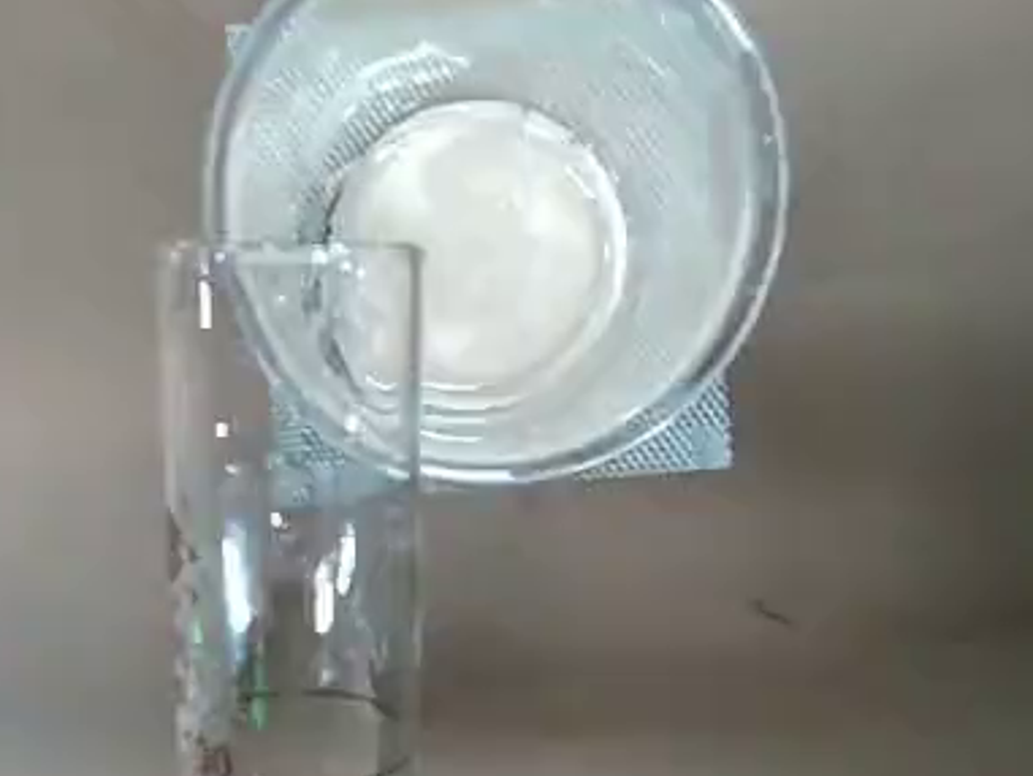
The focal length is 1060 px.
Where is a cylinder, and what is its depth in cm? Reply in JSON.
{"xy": [286, 337], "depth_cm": 11.0}
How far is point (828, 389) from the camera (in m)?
0.408
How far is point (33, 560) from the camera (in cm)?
43.2
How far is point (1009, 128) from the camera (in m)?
0.391
